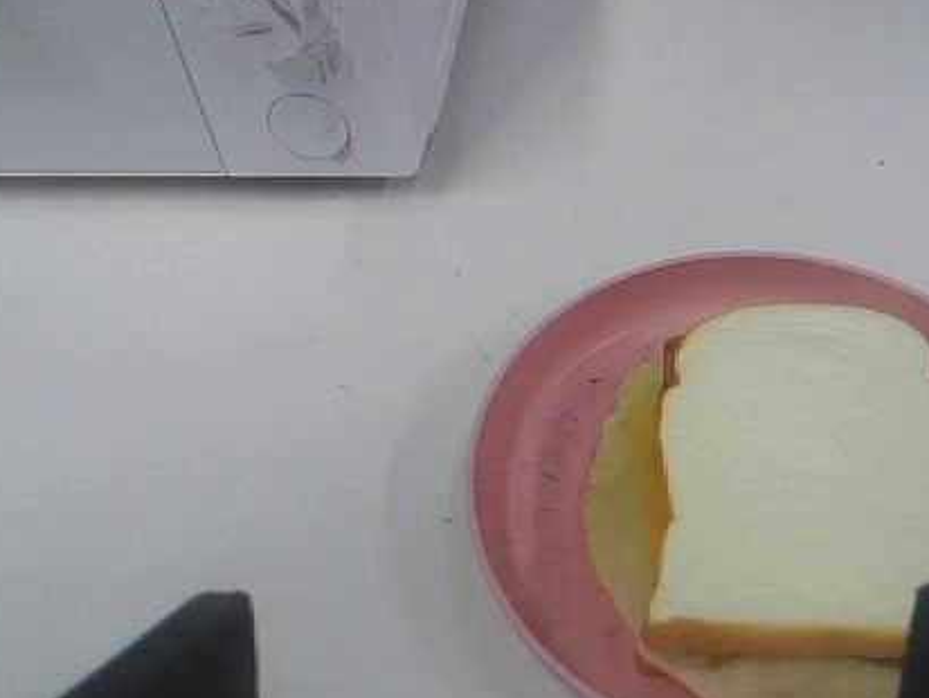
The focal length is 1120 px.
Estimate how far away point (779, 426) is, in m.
0.376
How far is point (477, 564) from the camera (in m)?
0.408
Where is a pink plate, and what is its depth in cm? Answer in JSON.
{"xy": [556, 392], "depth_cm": 44.2}
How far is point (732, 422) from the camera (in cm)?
37.8
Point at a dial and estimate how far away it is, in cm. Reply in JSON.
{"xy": [271, 10], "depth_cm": 44.4}
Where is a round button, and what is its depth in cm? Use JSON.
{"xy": [304, 122], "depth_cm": 50.6}
